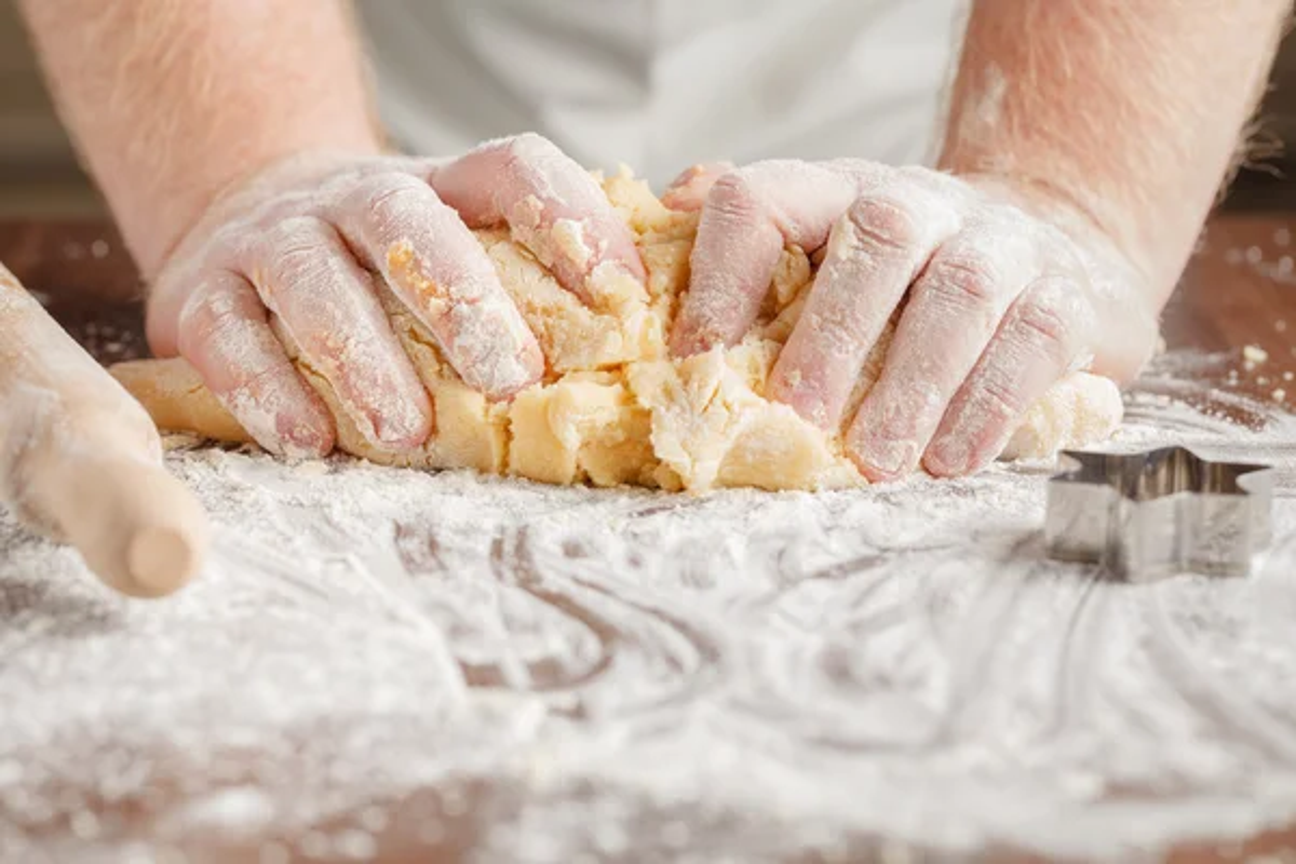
Prompt: Verify: the spot at (962, 603) has smaller depth from the camera than the crumbly dough at (623, 387).
Response: Yep.

Prompt: Along the camera's optical axis, how much farther is the spot at (735, 402) than the spot at (130, 564)?
Response: Roughly 9.6 cm.

Prompt: Need depth of the metal cookie cutter at (1158, 513) from the camera.
Response: Roughly 55.4 cm.

Prompt: Tell me how far into the scene the spot at (729, 487) sits, measured from the camera.
Response: Roughly 62.4 cm.

